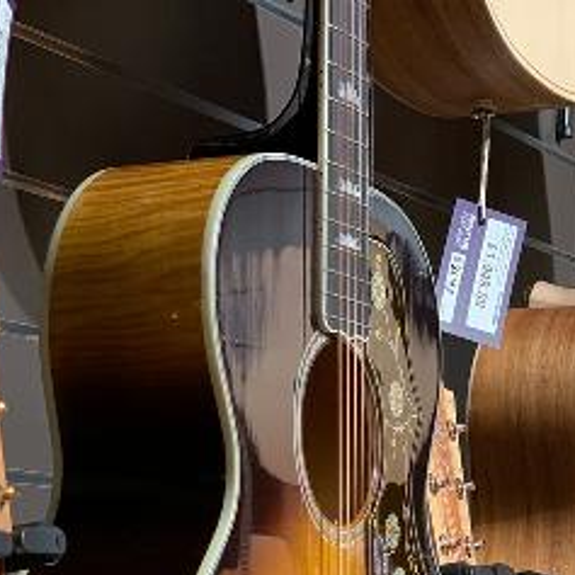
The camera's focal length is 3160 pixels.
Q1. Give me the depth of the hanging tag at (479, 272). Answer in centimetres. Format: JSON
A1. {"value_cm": 228.9}

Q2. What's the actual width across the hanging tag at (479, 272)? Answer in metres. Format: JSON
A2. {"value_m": 0.055}

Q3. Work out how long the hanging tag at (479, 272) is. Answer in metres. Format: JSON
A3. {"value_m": 0.096}

